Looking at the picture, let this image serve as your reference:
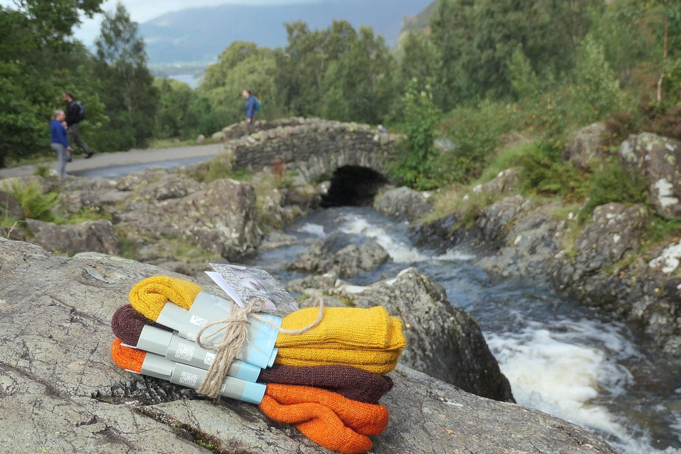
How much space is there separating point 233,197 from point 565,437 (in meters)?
10.5

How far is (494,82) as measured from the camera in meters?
26.7

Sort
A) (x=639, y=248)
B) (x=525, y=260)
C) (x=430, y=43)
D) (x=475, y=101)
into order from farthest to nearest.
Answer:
(x=430, y=43)
(x=475, y=101)
(x=525, y=260)
(x=639, y=248)

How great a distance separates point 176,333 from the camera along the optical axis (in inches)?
84.1

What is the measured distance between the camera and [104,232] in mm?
7633

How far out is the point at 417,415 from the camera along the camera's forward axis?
265 centimetres

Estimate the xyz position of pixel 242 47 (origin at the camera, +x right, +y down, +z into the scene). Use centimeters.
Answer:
(-1278, -2339, 6706)

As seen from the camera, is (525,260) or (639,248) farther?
(525,260)

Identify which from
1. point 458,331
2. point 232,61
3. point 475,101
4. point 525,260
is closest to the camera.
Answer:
point 458,331

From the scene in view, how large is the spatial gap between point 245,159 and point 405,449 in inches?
607

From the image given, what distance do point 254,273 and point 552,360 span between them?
4728 mm

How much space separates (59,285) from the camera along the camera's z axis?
9.66ft

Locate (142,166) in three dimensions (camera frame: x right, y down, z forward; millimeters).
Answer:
(-5885, -1787, 15266)

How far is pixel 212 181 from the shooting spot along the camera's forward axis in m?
13.2

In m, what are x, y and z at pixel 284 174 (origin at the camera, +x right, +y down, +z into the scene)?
(-1.95, -1.79, 17.73)

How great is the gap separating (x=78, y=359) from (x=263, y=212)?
40.4 ft

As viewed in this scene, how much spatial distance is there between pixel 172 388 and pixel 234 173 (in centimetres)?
1444

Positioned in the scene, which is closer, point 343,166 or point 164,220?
point 164,220

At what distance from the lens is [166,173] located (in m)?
13.8

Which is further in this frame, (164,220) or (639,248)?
(164,220)

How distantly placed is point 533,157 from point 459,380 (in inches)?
333

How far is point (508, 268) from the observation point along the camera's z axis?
9281 millimetres

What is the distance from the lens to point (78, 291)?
294 cm
